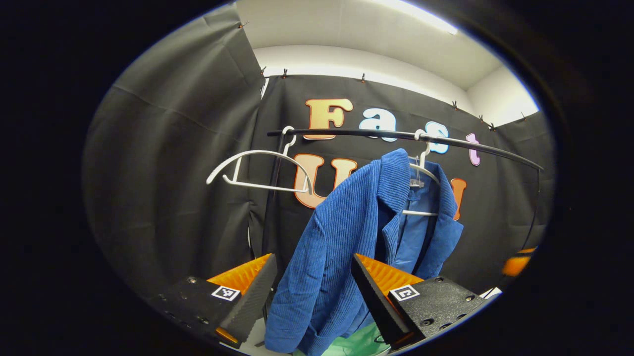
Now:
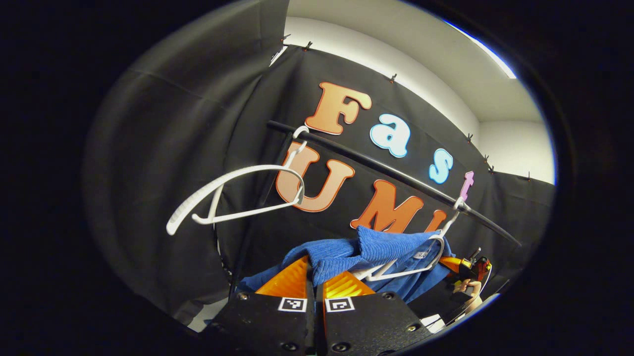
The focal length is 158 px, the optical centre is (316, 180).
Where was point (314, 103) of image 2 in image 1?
[306, 119]
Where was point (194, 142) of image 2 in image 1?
hidden
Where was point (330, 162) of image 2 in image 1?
[333, 161]
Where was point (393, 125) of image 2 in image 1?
[377, 116]
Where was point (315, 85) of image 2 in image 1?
[302, 105]
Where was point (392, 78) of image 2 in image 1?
[362, 78]
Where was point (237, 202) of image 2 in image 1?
[264, 217]
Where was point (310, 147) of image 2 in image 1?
[313, 154]
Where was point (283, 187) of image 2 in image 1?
[302, 192]
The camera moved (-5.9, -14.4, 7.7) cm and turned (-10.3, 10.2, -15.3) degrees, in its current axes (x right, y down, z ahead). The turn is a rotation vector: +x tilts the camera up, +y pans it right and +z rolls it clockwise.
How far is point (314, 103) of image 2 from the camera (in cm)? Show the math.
In image 1: (306, 119)
Lens distortion: too large to triangulate
Depth ≈ 64.3 cm
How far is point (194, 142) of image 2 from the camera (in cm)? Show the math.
In image 1: hidden, so can't triangulate
Depth ≈ 43.4 cm
